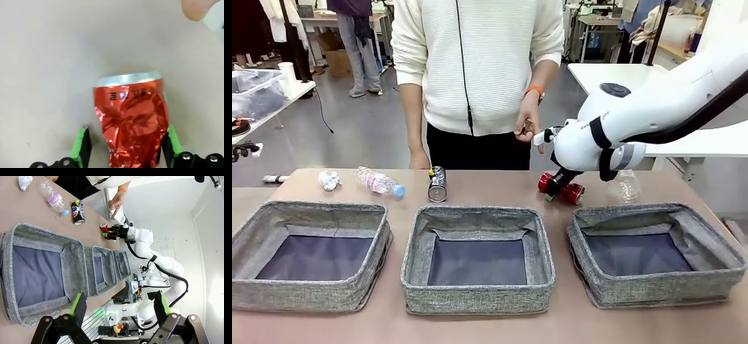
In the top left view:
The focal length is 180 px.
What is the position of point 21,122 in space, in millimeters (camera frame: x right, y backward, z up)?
(-89, -158, -37)

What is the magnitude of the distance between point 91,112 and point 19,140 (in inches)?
3.22

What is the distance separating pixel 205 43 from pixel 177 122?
0.269 ft

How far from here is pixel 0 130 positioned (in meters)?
0.159

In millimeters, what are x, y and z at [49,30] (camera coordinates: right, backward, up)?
(-58, -154, 50)

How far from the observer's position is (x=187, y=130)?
6.27 inches

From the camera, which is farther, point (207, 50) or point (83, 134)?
point (207, 50)

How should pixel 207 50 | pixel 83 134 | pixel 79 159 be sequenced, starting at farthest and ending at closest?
pixel 207 50, pixel 83 134, pixel 79 159

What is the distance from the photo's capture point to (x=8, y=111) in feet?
0.517

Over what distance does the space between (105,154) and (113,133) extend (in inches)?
2.30

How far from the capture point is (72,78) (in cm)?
15.6

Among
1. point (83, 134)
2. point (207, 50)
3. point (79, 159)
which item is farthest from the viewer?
point (207, 50)

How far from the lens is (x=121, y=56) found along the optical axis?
0.510ft

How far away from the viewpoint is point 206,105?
0.158 metres

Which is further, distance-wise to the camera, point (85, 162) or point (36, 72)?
point (36, 72)

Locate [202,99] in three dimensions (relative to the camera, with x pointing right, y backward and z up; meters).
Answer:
(0.088, -0.158, -0.015)

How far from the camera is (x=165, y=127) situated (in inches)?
4.59

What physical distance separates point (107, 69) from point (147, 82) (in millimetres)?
55

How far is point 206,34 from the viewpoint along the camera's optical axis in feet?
0.507

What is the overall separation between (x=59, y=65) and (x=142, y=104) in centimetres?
8.6

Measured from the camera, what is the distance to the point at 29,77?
156 mm

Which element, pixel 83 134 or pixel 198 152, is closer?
pixel 83 134

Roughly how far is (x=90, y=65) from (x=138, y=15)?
0.205ft
